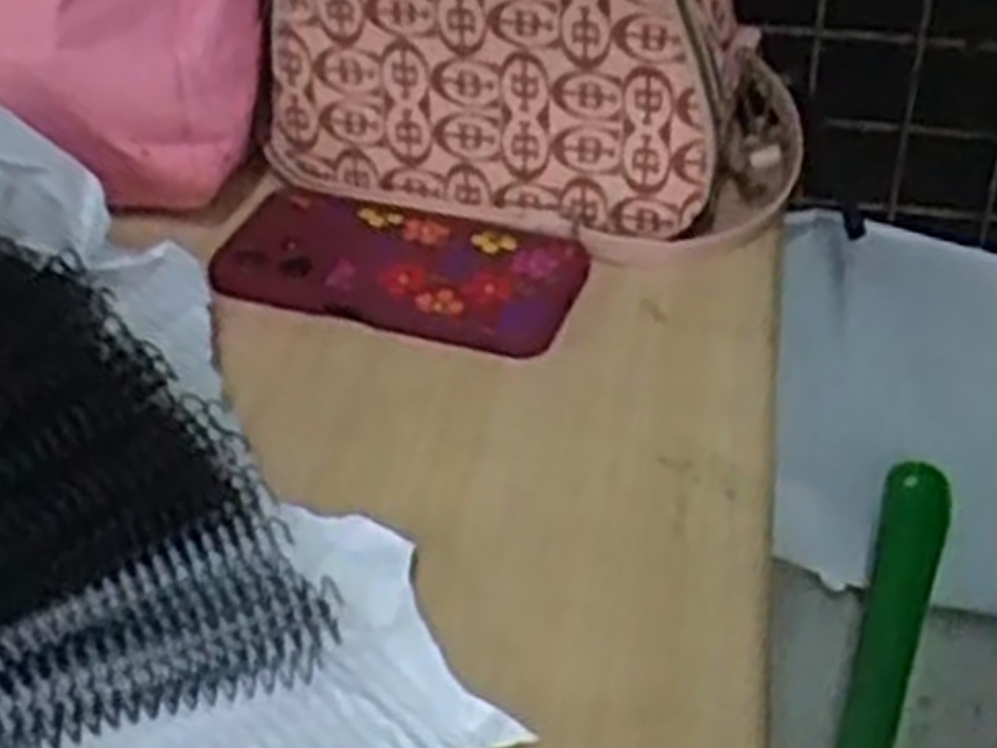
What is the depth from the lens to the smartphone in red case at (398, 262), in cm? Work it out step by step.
Opposite edges: (224, 240), (572, 305)
True size across the line of sight ≈ 16.6 cm
Size in pixels = √((572 − 224)² + (305 − 240)²) = 354 px
Focal length ≈ 1440 px
Distance = focal length × true size ÷ size in pixels = 1440 × 16.6 ÷ 354 = 67.5 cm
